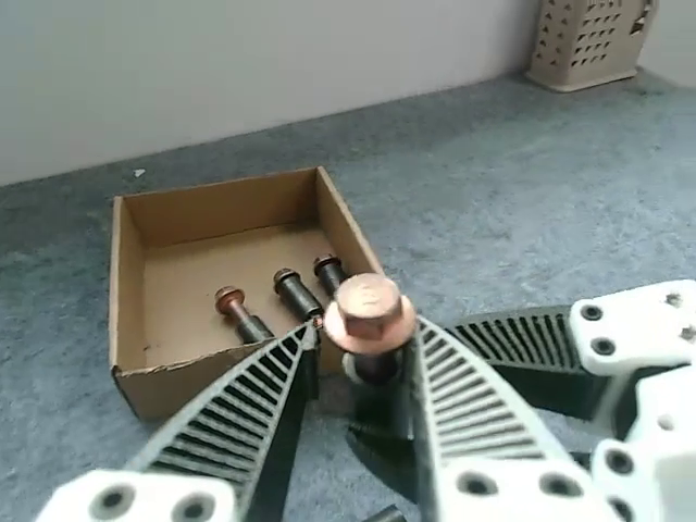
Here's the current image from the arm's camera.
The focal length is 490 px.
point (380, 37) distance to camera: 50.9 centimetres
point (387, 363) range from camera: 11.4 centimetres
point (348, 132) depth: 51.4 centimetres
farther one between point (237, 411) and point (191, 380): point (191, 380)
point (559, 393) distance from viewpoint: 12.5 centimetres
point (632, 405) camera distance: 11.4 centimetres
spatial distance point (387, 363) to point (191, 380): 16.8 centimetres
